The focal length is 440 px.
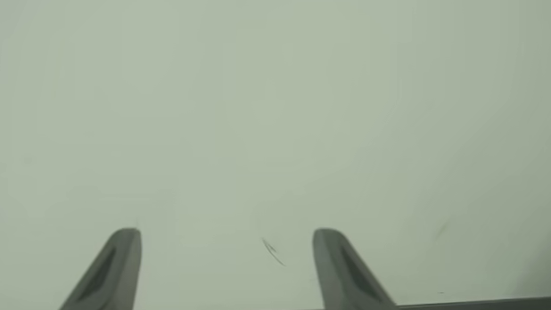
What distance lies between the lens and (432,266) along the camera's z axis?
66.6 cm

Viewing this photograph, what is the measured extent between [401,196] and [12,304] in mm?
628

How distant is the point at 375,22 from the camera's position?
0.512 meters

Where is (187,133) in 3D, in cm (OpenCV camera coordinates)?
(-11.3, -2.8, 55.0)

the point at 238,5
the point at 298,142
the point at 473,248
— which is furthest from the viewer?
the point at 473,248

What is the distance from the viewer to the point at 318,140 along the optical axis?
0.568 m

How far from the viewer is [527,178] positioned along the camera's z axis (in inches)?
24.14

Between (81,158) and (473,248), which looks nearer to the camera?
(81,158)

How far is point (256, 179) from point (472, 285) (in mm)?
391

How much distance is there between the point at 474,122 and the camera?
0.573 meters

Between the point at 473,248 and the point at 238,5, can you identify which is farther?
the point at 473,248

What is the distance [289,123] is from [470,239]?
0.328m

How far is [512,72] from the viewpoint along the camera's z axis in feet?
1.801

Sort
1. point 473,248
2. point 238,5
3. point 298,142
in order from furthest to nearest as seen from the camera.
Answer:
point 473,248 → point 298,142 → point 238,5

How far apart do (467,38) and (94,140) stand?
0.474 m

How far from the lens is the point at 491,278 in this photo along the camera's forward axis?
0.684 metres

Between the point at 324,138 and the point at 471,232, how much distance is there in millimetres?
271

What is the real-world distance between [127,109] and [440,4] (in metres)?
0.389

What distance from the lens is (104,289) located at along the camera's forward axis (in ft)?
0.253

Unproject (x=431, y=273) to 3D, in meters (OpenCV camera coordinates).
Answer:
(0.238, 0.182, 0.672)

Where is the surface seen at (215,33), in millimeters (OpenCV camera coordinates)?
(-70, -141, 503)

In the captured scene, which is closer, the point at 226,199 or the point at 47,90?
the point at 47,90

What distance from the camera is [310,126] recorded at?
1.836 feet
